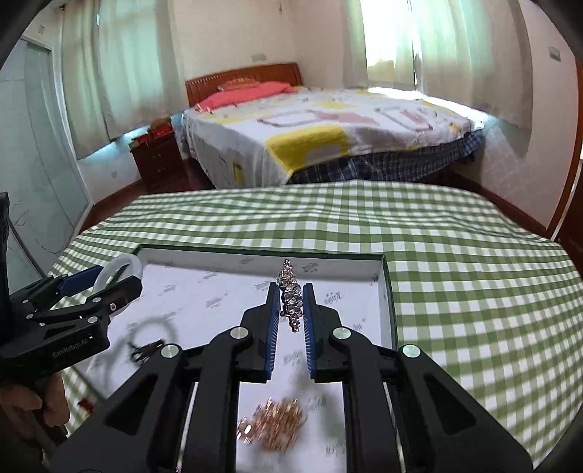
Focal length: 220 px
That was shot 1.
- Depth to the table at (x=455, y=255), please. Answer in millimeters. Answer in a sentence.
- It's 238 millimetres away.
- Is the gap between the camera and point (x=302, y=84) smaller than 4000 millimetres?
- yes
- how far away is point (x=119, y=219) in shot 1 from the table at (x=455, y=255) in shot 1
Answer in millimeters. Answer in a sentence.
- My estimate is 719 millimetres.
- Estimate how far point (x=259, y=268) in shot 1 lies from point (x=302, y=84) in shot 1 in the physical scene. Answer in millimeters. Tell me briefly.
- ~2853 millimetres
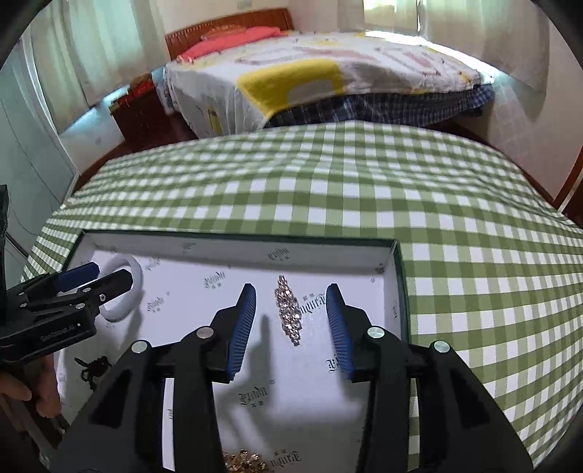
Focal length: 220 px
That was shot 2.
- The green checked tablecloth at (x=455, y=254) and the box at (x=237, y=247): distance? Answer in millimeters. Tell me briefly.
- 175 millimetres
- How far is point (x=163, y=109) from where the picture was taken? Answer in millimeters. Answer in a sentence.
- The depth is 1535 millimetres.
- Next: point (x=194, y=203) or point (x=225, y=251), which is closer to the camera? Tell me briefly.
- Should be point (x=225, y=251).
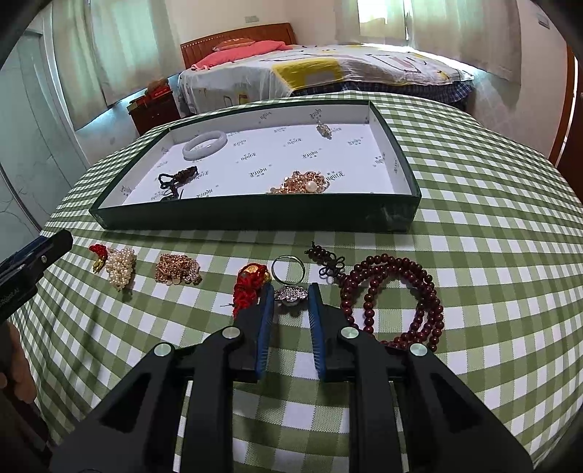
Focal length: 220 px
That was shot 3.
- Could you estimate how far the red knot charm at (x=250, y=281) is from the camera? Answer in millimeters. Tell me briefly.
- Approximately 131 millimetres.
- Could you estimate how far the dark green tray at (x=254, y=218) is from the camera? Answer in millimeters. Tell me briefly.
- Somewhere near 162 millimetres.
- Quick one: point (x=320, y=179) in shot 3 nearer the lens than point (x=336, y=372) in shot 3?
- no
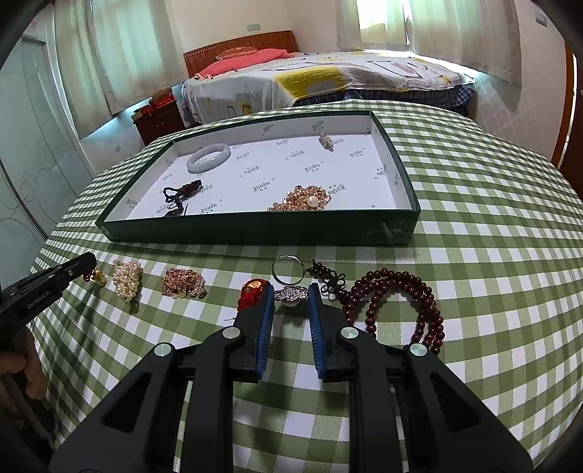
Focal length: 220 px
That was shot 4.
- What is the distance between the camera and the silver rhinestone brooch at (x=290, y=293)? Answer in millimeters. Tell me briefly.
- Estimated at 132 millimetres.
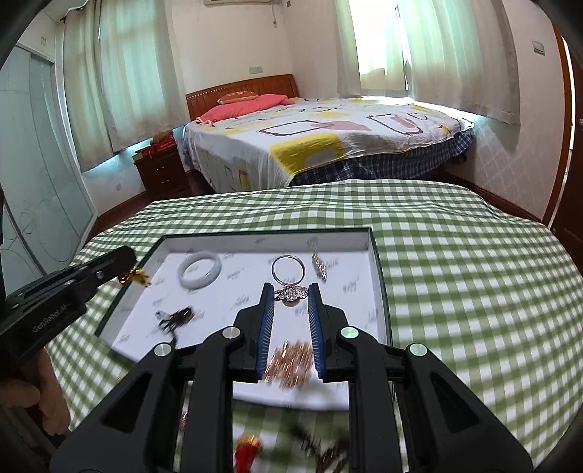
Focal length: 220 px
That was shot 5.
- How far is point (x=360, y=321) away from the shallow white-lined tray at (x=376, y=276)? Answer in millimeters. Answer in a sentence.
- I get 54 millimetres.
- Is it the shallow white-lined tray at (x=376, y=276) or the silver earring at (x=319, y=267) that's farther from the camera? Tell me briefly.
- The silver earring, by depth.
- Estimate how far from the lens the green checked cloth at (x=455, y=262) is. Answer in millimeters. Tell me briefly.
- 245 millimetres from the camera.
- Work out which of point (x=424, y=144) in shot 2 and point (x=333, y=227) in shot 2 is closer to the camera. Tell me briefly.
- point (x=333, y=227) in shot 2
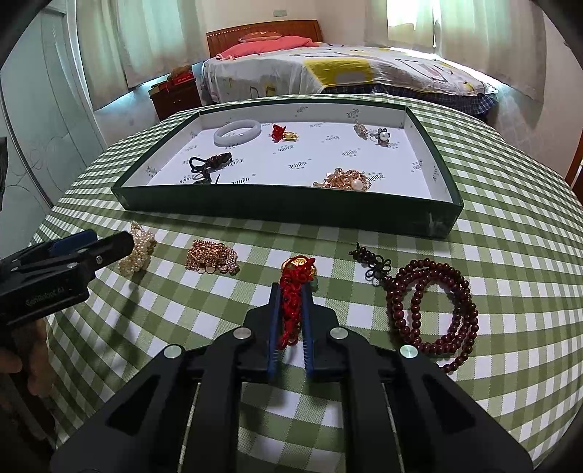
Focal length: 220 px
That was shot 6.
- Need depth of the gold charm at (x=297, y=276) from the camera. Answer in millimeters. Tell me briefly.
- Looks like 126 millimetres.
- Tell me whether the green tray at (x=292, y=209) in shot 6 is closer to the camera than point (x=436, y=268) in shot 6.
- no
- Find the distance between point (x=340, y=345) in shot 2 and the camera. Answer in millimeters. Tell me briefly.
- Looks like 85 millimetres.
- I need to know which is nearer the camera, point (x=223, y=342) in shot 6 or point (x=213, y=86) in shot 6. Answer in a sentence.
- Point (x=223, y=342) in shot 6 is the nearer one.
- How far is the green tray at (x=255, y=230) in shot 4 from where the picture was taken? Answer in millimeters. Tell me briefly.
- Roughly 163 millimetres.
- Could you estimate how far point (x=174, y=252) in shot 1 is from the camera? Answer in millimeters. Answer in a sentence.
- It's about 271 millimetres away.
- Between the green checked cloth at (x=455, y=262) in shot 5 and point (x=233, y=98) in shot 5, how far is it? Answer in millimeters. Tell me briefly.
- Around 2329 millimetres, point to point.
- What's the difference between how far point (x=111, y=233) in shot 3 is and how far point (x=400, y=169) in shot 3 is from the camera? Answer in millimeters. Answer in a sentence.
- My estimate is 44 millimetres.
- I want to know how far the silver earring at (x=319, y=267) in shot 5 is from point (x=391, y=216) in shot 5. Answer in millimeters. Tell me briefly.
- roughly 153 millimetres
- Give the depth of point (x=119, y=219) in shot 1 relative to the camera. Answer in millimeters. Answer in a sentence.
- Point (x=119, y=219) in shot 1 sits about 473 millimetres away.
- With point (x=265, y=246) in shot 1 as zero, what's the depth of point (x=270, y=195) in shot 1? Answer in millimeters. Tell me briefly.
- by 133 millimetres
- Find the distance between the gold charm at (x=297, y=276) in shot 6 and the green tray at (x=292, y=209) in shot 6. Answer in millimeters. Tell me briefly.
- Roughly 53 millimetres.
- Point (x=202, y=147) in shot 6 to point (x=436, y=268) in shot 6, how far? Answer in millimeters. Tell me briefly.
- Around 314 millimetres, point to point.
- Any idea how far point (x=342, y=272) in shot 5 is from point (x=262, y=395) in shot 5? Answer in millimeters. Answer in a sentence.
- I'd say 169 millimetres.
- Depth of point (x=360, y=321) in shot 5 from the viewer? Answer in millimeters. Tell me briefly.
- Close to 211 millimetres.
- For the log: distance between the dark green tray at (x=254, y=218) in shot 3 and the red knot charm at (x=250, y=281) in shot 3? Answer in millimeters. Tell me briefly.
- Looks like 51 millimetres.
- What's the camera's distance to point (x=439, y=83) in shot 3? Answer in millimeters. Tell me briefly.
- Depth: 760 millimetres.
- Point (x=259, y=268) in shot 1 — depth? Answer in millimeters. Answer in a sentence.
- I'd estimate 256 millimetres.
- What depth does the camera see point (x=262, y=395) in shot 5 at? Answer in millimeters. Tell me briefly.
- Estimated at 162 millimetres.
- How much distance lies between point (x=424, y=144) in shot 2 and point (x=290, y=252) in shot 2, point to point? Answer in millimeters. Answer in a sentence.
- I'd say 267 millimetres.
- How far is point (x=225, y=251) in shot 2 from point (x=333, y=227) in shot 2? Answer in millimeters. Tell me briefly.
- Around 88 millimetres, point to point.
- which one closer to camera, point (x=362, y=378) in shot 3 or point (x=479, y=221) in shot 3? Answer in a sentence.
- It looks like point (x=362, y=378) in shot 3 is nearer.
